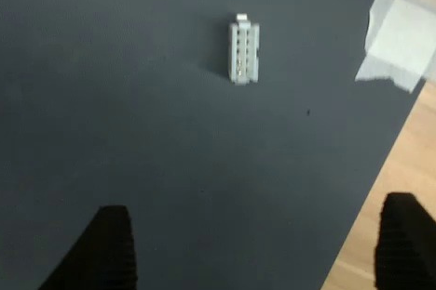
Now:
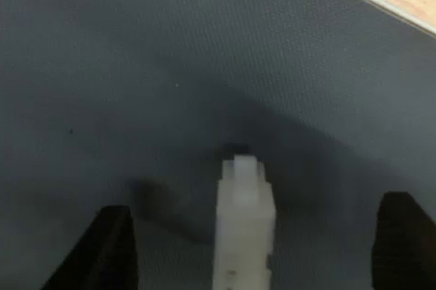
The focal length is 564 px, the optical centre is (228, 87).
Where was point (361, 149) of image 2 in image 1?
[282, 16]
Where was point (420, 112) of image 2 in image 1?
out of view
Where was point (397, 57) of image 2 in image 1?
out of view
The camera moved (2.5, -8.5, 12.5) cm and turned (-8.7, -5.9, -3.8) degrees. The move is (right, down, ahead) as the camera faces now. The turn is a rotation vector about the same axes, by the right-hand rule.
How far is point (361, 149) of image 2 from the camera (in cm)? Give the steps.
Same point in image 1: (282, 16)
Lens distortion: small
With the camera's turn undone = (282, 16) rotated by (8.7, 5.9, 3.8) degrees = (352, -69)
Disparity in y = -69 - 149 = -218 px
Pixels from centre = -69 - 87 = -156 px
Depth = (focal length * move down - pixels from centre * move ahead) / disparity = (564 * (-8.5) - (-156) * 12.5) / (-218) = (-4794 - (-1950)) / (-218) = -2844 / (-218) = 13.0 cm
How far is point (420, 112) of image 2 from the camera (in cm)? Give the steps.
Same point in image 1: out of view, so can't triangulate
Depth ≈ 12.6 cm
